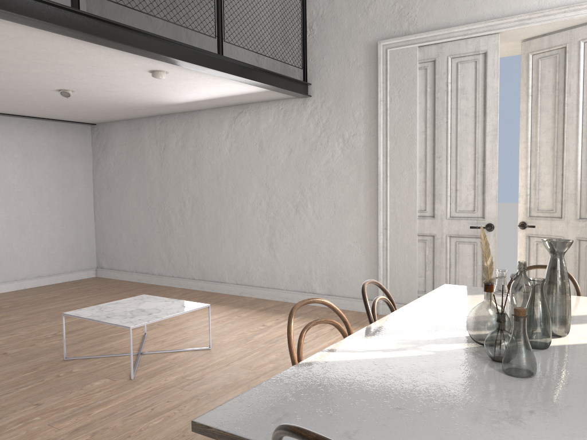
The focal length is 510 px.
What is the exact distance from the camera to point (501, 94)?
41909mm

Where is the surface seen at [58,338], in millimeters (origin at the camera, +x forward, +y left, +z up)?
(4820, 2226, -1081)

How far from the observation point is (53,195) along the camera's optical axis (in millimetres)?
7674

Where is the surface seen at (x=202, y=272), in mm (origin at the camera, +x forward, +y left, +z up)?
(7035, 1265, -673)

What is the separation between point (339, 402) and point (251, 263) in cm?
517

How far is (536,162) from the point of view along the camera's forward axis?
4.96 m

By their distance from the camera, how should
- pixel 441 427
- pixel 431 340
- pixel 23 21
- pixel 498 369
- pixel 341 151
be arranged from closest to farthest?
pixel 441 427 < pixel 498 369 < pixel 431 340 < pixel 23 21 < pixel 341 151

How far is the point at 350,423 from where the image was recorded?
4.26 ft

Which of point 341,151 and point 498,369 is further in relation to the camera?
point 341,151

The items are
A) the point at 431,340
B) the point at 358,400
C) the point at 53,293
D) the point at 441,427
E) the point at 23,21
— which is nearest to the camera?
the point at 441,427

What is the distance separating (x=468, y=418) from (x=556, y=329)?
91cm

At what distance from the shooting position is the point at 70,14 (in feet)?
11.1

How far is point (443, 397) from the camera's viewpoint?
57.0 inches

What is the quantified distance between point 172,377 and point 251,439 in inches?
108

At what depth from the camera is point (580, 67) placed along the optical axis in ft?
15.0

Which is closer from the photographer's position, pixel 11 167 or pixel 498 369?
pixel 498 369

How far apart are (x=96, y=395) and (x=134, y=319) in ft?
2.11

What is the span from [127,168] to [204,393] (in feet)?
16.8

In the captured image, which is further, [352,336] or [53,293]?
[53,293]

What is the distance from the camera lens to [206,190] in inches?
271

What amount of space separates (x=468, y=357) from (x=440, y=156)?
3655 mm

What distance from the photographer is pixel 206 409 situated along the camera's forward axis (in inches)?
126

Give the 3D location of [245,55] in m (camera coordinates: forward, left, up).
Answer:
(6.39, 0.61, 2.13)
